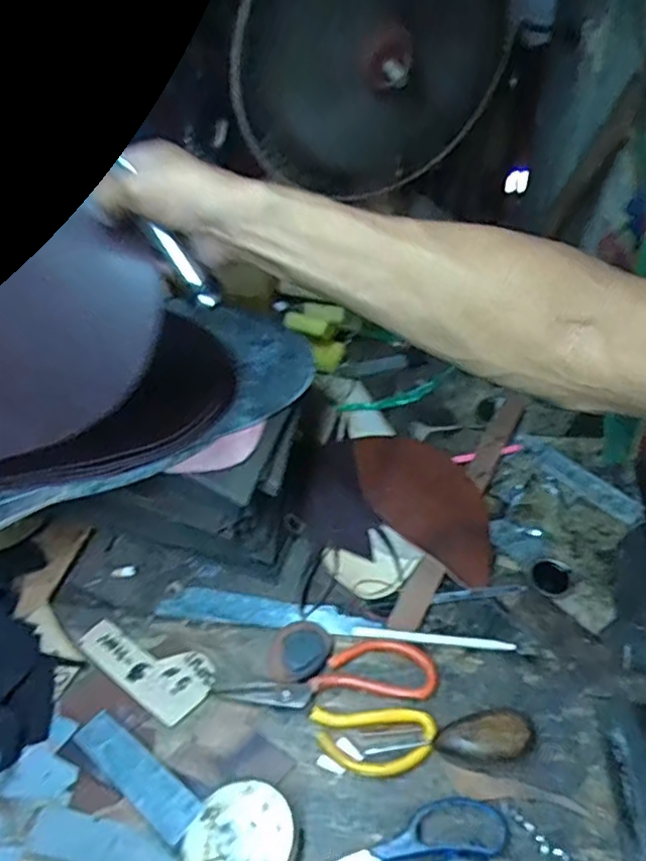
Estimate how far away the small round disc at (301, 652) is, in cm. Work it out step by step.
Edges: (269, 652), (332, 652)
Actual size: about 5.4 cm
Apparent size = 332 - 269 = 63 px
Focal length: about 630 px
Distance = focal length * actual size / apparent size = 630 * 5.4 / 63 = 54.0 cm
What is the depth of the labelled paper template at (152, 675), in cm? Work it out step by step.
Edges: (100, 621), (200, 704)
Actual size: about 11.3 cm
Apparent size = sqrt((200 - 100)^2 + (704 - 621)^2) = 130 px
Distance = focal length * actual size / apparent size = 630 * 11.3 / 130 = 54.8 cm
